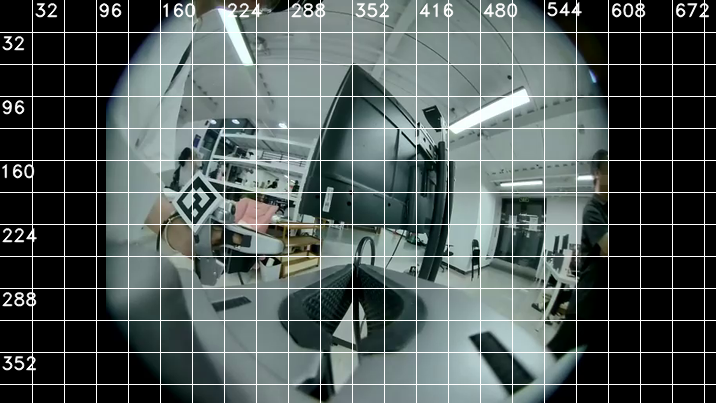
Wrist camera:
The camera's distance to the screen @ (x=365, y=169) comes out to 36.1 cm.
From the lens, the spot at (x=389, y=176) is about 42.6 cm away.
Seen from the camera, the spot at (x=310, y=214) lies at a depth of 27.7 cm.
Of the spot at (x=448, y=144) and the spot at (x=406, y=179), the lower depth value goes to the spot at (x=406, y=179).
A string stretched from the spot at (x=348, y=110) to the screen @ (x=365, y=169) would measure 20.0 cm.
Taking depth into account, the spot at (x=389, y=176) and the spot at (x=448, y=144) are 273.4 cm apart.
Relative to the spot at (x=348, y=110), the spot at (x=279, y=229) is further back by 134.5 cm.
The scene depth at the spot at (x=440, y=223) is 48.7 cm.
